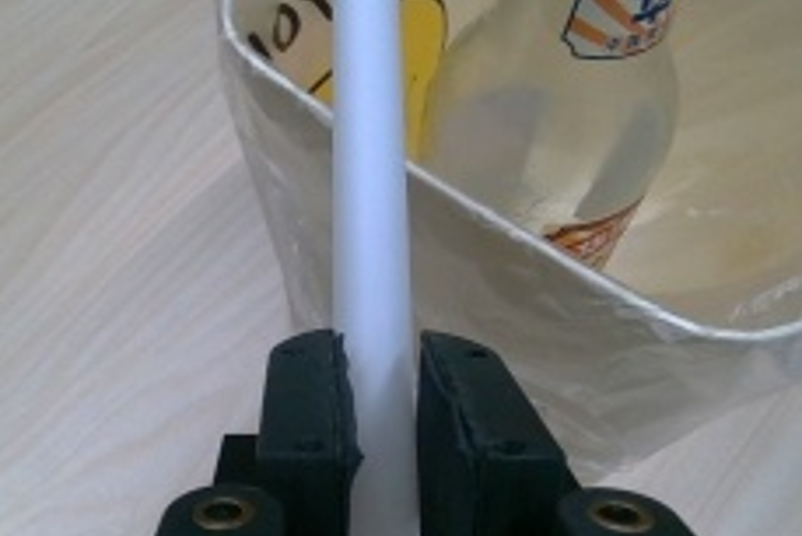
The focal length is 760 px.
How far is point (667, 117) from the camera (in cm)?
17.9
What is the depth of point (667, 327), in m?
0.142
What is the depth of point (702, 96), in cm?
26.9
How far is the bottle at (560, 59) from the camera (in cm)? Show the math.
True size ≈ 5.2 cm
Endpoints: (482, 17), (672, 121)
Size in the image = √((672 − 482)² + (121 − 17)²) = 217 px
Distance = focal length × true size / size in the image = 760 × 5.2 / 217 = 18.2 cm
